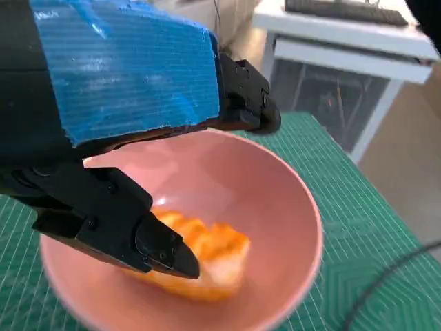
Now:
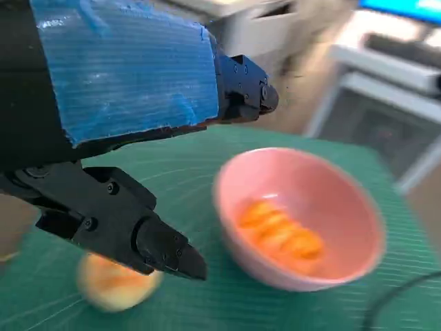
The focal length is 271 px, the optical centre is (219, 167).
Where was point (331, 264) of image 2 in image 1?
[271, 283]
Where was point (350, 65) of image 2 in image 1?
[283, 32]
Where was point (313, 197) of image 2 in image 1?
[240, 187]
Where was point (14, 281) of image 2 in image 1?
out of view
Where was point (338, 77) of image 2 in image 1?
[272, 49]
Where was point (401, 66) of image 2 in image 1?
[332, 25]
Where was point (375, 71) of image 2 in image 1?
[308, 34]
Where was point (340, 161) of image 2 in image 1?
[279, 133]
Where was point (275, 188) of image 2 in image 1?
[188, 185]
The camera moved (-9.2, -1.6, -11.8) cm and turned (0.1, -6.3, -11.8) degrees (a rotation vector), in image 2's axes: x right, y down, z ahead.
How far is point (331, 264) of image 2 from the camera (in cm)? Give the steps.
Same point in image 1: (271, 283)
Lens distortion: small
Without the rotation = (271, 283) rotated by (-0.1, 6.3, 11.8) degrees = (277, 298)
Parallax in x = 277 - 331 = -54 px
Pixels from centre = 277 - 219 = 58 px
Depth = (focal length * move right - pixels from centre * move ahead) / parallax = (271 * (-9.2) - 58 * (-11.8)) / (-54) = (-2493.2 - (-684.4)) / (-54) = -1808.8 / (-54) = 33.5 cm
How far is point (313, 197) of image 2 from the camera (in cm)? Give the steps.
Same point in image 1: (240, 187)
Lens distortion: small
Without the rotation = (240, 187) rotated by (-0.1, 6.3, 11.8) degrees = (265, 195)
Parallax in x = 265 - 313 = -48 px
Pixels from centre = 265 - 219 = 46 px
Depth = (focal length * move right - pixels from centre * move ahead) / parallax = (271 * (-9.2) - 46 * (-11.8)) / (-48) = (-2493.2 - (-542.8)) / (-48) = -1950.4 / (-48) = 40.6 cm
